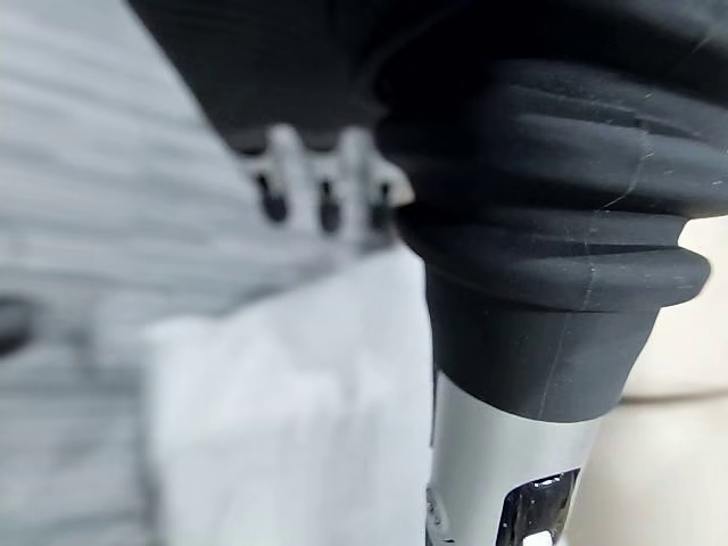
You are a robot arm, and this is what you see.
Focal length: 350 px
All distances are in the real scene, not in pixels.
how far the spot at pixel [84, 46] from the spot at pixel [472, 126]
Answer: ~165 mm
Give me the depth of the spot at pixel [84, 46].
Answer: ~138 mm
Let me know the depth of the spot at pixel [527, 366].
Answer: ~79 mm
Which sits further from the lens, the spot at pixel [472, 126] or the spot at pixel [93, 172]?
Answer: the spot at pixel [93, 172]
